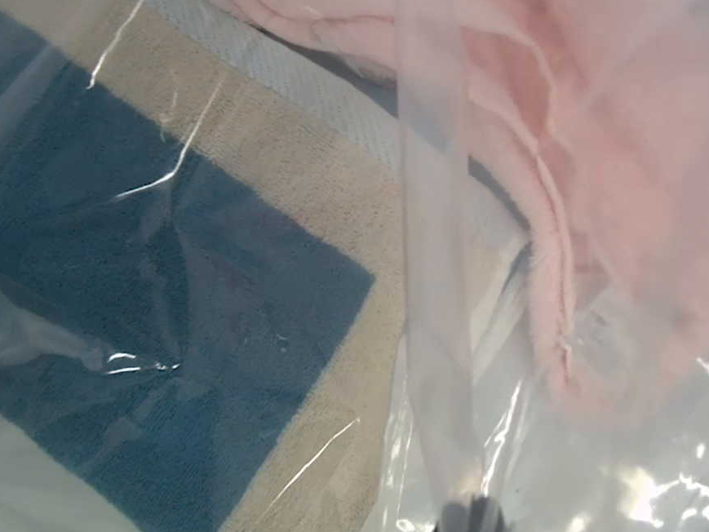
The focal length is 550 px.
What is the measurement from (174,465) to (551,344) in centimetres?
15.5

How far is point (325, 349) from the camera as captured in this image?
8.89 inches

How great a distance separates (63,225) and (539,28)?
0.665 ft

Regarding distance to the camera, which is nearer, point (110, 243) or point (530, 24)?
point (530, 24)

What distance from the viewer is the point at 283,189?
22.6 cm

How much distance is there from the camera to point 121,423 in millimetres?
237

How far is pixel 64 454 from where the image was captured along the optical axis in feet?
0.790

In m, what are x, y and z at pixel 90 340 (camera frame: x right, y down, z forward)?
(-0.099, 0.025, 0.236)

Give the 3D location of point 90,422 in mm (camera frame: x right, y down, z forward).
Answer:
(-98, 55, 238)

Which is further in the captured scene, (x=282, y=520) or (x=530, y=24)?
(x=282, y=520)

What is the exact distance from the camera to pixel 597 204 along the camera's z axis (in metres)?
0.207

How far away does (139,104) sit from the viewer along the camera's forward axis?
23.2 centimetres

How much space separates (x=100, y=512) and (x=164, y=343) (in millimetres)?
66

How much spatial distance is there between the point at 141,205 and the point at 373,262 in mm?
94

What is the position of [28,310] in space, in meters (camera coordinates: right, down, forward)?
(-0.123, 0.014, 0.238)

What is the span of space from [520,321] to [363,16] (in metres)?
0.133

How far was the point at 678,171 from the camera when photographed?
0.200 metres

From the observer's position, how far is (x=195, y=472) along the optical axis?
9.25 inches

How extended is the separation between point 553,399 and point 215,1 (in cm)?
20.6

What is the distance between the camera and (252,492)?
23.4cm
